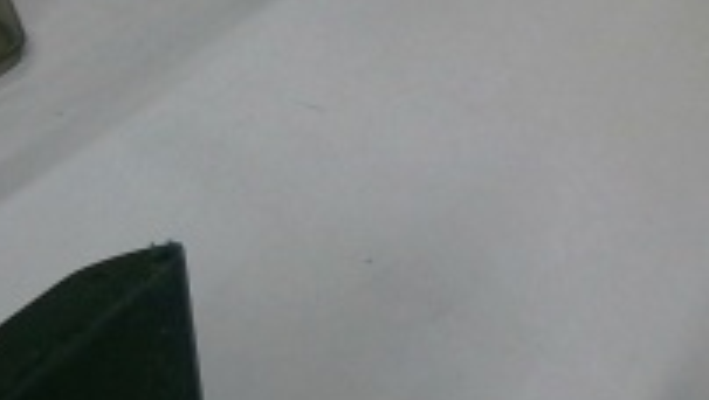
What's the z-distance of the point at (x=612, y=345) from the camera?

Close to 14.3 centimetres.

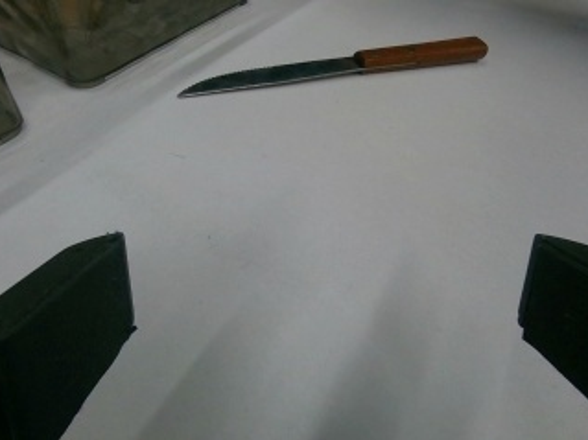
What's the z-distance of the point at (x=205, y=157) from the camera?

Close to 17.9 centimetres.

